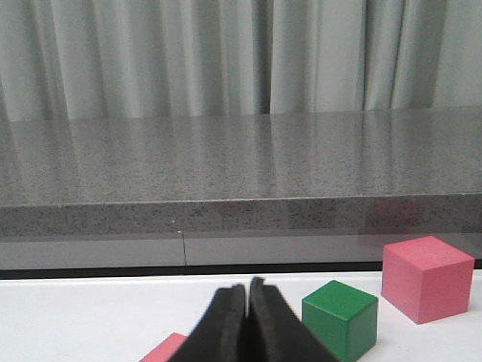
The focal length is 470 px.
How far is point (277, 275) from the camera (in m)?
0.558
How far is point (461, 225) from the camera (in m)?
0.528
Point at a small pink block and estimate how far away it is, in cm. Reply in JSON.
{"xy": [155, 359], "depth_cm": 33.1}
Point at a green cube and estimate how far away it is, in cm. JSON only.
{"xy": [341, 321], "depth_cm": 38.9}
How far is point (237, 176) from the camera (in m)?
0.618
